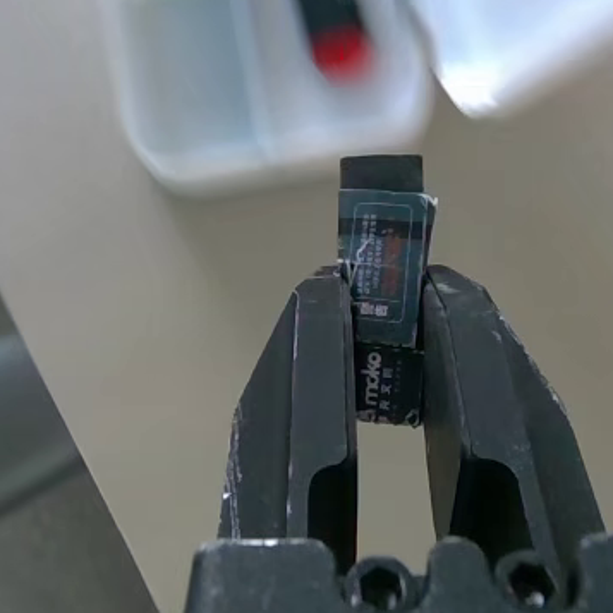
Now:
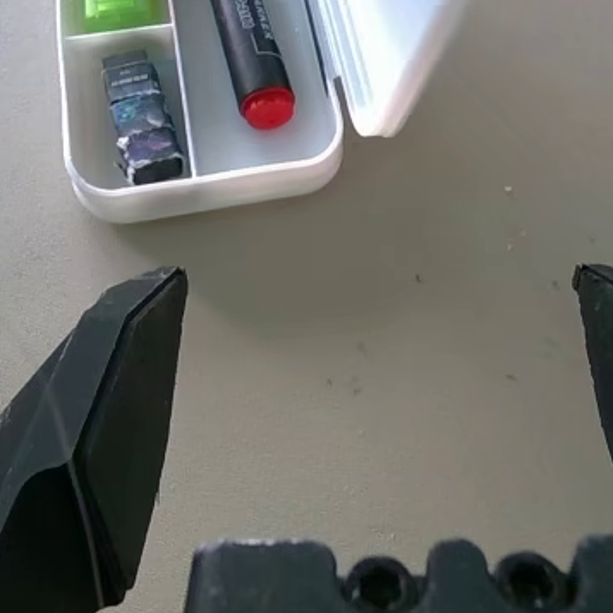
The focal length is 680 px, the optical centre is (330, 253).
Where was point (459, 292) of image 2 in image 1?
[541, 260]
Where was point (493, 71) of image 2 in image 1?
out of view
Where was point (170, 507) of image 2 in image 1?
hidden
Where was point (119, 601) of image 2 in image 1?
on the gripper
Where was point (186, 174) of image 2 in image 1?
[252, 131]
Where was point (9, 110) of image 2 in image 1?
[57, 55]
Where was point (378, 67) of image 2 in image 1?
[466, 18]
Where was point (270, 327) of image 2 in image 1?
hidden
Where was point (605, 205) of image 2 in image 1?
out of view
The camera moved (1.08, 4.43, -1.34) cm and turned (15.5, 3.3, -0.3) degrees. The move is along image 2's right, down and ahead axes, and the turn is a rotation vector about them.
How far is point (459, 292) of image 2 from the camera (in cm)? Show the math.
Same point in image 1: (541, 260)
Lens distortion: small
Corrected for the turn = (541, 260) rotated by (-15.5, -3.3, 0.3) degrees = (506, 449)
Shift in y = 449 - 292 = 157 px
Pixels from centre = 449 - 253 = 196 px
Depth = (focal length * move down - pixels from centre * move ahead) / shift = (680 * 4.43 - 196 * (-1.34)) / 157 = (3012.4 - (-262.64)) / 157 = 3275.04 / 157 = 20.9 cm
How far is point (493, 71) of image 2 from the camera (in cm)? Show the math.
Same point in image 1: out of view, so can't triangulate
Depth by eye: about 24.5 cm
